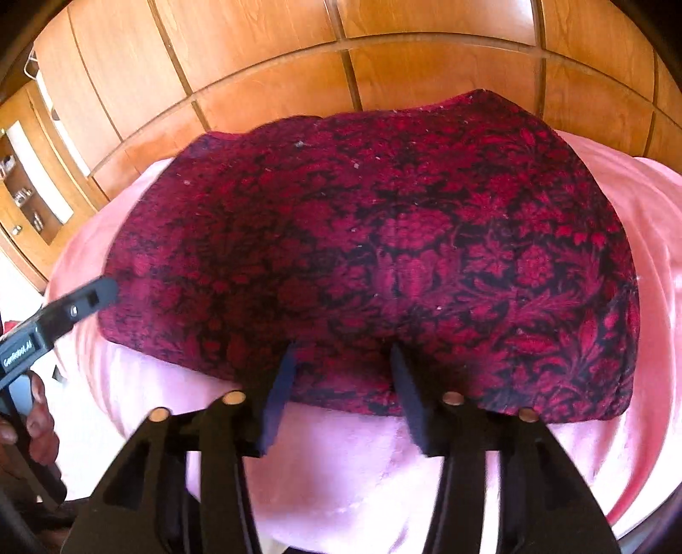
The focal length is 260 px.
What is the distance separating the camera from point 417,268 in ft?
0.382

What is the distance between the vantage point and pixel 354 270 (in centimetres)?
12.7

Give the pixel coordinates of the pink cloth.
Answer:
(349,468)

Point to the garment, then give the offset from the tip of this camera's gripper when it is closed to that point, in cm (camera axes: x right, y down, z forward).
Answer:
(383,238), offset (2.0, -5.8, -0.3)

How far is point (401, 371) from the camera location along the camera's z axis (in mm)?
96

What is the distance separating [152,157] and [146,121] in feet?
0.474

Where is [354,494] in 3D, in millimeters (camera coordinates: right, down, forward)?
(8, 118, 112)

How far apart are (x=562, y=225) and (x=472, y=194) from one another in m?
0.051

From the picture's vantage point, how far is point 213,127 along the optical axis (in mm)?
557

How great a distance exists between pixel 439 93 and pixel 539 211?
0.484 metres

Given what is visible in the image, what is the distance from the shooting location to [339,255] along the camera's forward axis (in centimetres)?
13.2

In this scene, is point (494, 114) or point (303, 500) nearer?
point (303, 500)

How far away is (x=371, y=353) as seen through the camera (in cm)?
11.3

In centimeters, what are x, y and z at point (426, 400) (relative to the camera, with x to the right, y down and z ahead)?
(2.7, 3.7, 7.4)

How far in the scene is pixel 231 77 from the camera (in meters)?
0.432

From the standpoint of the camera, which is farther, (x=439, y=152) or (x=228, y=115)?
(x=228, y=115)

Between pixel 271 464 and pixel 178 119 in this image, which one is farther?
pixel 178 119

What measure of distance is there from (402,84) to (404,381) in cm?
56.0

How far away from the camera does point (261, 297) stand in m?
0.142
